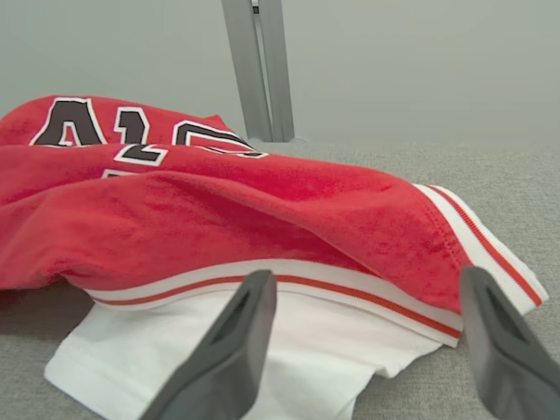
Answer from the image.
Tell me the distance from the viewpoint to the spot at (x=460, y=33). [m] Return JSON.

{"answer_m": 0.590}

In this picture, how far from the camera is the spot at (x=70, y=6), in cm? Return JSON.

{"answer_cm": 68.2}

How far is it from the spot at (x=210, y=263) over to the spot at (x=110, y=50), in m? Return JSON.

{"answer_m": 0.596}

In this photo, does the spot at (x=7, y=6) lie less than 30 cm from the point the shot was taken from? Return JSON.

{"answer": false}

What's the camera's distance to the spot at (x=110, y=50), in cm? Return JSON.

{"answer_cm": 70.3}

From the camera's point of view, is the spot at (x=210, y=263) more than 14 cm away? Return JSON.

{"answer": true}

